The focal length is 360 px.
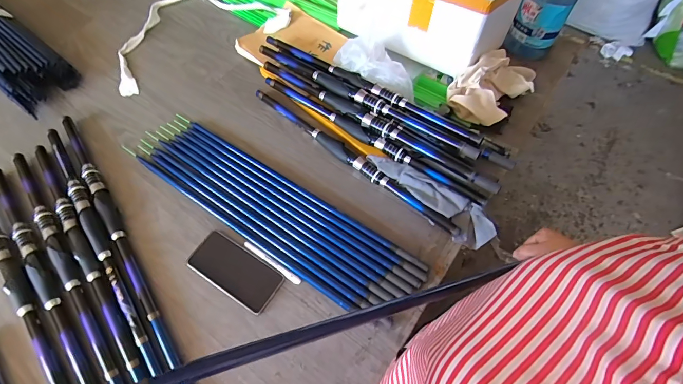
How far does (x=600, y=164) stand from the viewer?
1652 millimetres

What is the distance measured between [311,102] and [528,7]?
1.697ft

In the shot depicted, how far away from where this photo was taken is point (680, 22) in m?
1.835

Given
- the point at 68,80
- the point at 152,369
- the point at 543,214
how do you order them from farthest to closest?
the point at 543,214 > the point at 68,80 > the point at 152,369

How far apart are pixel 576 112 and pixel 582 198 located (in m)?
0.523

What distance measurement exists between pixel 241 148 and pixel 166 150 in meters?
0.152

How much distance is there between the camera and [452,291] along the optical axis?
0.415 meters

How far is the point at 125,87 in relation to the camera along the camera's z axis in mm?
824

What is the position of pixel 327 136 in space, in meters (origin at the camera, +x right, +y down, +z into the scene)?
(-0.029, -0.112, 0.724)

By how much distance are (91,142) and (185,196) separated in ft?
0.870

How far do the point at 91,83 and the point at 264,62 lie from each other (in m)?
0.411

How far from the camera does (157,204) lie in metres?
0.676

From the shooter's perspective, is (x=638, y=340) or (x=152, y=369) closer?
(x=638, y=340)

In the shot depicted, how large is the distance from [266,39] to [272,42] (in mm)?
26

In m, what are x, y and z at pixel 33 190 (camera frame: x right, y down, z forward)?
(-0.582, -0.003, 0.675)

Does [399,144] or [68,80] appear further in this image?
[68,80]

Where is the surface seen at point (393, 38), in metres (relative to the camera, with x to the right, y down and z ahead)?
(0.111, -0.327, 0.760)

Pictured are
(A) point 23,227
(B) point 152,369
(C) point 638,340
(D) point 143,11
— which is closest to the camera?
(C) point 638,340

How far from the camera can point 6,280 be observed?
600 millimetres

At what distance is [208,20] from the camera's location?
0.961 m

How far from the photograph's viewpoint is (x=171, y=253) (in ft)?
2.049

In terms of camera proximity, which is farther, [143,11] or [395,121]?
[143,11]

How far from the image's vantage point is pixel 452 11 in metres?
0.667
